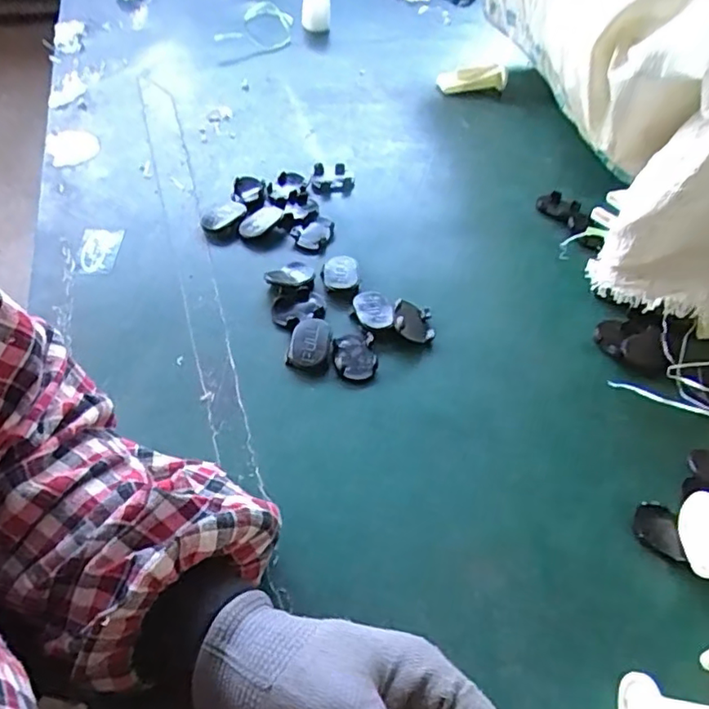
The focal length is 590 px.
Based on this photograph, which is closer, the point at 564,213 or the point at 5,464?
the point at 5,464

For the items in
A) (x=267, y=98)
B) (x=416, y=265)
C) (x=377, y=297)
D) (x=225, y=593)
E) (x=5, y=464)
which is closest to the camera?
(x=225, y=593)

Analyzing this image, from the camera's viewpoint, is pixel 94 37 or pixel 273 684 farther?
pixel 94 37

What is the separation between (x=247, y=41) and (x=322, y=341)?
1.839ft

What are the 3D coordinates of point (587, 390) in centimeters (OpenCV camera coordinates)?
(17.1, 2.7, 43.2)

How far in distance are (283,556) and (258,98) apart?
1.795 feet

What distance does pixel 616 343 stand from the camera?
45.0cm

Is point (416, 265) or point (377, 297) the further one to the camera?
point (416, 265)

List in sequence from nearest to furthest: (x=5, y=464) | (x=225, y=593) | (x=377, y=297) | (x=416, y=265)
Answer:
(x=225, y=593) < (x=5, y=464) < (x=377, y=297) < (x=416, y=265)

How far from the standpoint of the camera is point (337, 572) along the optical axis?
336 mm

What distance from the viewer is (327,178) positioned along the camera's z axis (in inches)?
23.02

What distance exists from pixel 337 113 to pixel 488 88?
21.4 centimetres

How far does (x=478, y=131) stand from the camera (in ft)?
2.246

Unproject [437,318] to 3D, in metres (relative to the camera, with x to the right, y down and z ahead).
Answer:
(0.067, -0.029, 0.477)

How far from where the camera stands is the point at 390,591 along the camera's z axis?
331 millimetres

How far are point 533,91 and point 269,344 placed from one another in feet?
1.752

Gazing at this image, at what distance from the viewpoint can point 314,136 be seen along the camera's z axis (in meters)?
0.641

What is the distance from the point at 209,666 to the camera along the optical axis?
245mm

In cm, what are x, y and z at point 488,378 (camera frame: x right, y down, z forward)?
(10.0, 1.8, 44.0)

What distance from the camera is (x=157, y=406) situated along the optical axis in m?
0.408

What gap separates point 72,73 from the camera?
2.328 ft

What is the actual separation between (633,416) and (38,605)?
0.379 metres

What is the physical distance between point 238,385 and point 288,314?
0.238 ft
